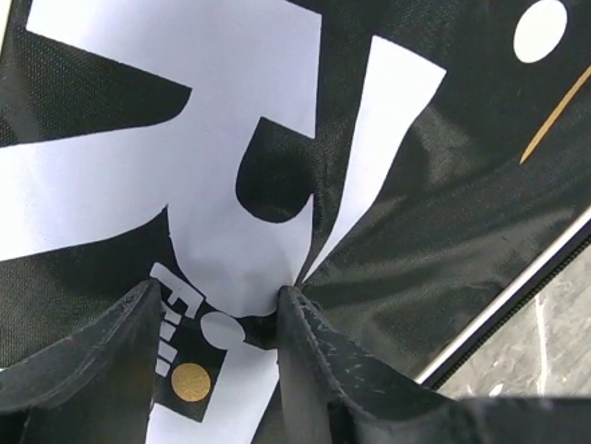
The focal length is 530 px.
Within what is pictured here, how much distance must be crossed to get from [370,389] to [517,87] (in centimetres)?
11.4

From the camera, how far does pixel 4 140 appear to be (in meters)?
0.124

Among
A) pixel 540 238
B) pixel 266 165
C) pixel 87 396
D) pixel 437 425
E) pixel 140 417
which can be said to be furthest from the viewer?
pixel 540 238

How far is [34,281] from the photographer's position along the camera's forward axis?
0.139 m

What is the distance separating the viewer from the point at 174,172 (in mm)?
140

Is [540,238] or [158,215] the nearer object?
[158,215]

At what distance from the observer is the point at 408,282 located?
173mm

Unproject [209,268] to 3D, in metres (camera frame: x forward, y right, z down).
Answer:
(0.151, -0.025, 0.014)

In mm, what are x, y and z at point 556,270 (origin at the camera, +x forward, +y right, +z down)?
(219, 104, 19)

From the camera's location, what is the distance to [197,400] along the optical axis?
0.166 m

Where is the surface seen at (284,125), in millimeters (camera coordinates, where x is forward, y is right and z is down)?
(139, -3, -25)

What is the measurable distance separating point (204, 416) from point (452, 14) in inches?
5.51

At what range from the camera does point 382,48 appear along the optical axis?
139 mm

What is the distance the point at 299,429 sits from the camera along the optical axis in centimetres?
9.1

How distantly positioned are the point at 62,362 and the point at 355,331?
0.359ft

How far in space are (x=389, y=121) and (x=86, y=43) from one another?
3.16 inches

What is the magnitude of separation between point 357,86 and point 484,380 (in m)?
0.151

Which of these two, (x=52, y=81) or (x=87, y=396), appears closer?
(x=87, y=396)

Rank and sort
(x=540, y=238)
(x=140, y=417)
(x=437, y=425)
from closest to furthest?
(x=437, y=425), (x=140, y=417), (x=540, y=238)

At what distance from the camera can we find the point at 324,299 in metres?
0.165

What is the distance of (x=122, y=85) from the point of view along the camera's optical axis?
0.125 metres

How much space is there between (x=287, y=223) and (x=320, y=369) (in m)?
0.068
